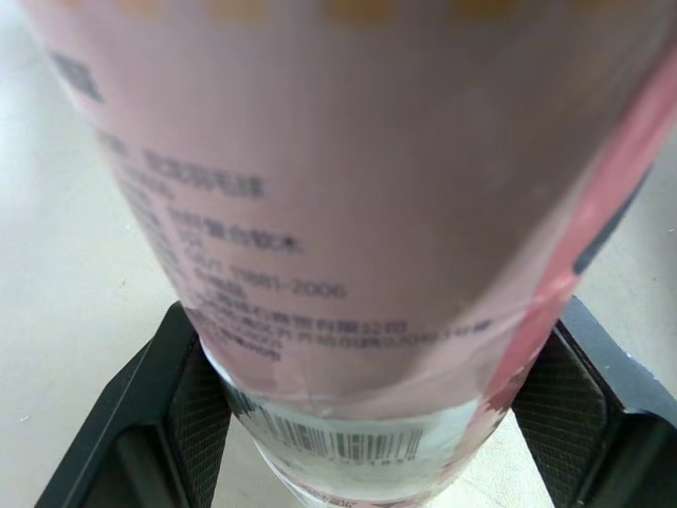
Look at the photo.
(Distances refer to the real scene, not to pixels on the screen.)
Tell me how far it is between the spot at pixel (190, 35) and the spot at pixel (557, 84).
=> Somewhere around 0.032m.
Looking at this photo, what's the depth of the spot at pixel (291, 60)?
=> Somewhere near 0.034m.
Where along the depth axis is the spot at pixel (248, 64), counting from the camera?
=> Its depth is about 0.034m.
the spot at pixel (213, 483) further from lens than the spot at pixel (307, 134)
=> yes
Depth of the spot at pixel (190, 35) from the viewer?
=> Roughly 0.034m from the viewpoint.
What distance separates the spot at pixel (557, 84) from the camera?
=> It's 0.036m away.
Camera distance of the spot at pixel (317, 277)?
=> I'd estimate 0.046m.
